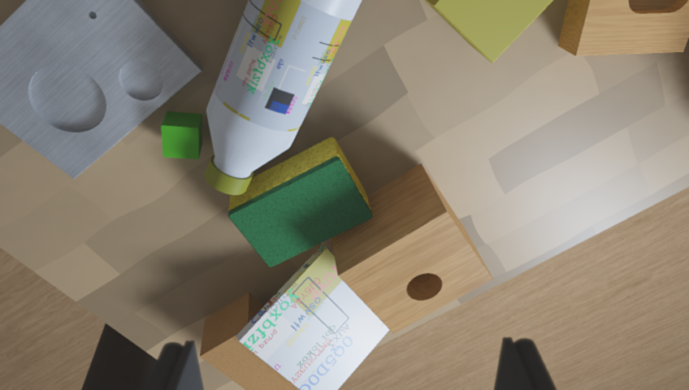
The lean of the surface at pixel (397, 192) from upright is 0°.
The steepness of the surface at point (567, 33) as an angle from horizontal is 90°.
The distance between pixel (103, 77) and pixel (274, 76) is 117 mm.
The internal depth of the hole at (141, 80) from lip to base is 5 mm.
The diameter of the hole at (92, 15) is 4 mm.
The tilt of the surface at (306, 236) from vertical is 90°.
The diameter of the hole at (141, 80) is 27 mm.
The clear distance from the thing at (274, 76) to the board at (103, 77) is 14 mm.
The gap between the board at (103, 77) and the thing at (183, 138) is 7 mm.
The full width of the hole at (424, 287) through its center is 27 mm.
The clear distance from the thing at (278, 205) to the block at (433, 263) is 5 mm.
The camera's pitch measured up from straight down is 33°.
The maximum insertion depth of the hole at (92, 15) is 4 mm.
